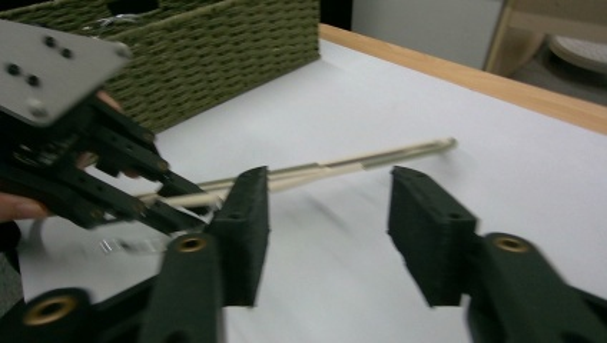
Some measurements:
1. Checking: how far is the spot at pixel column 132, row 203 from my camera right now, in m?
0.190 metres
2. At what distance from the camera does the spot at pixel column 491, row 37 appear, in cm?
126.7 centimetres
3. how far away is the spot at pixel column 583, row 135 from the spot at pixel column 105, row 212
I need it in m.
0.427 metres
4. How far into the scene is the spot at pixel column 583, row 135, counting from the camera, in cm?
31.4 centimetres
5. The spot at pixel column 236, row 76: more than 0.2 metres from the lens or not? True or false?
True
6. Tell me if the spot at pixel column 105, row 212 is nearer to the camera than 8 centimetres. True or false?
False
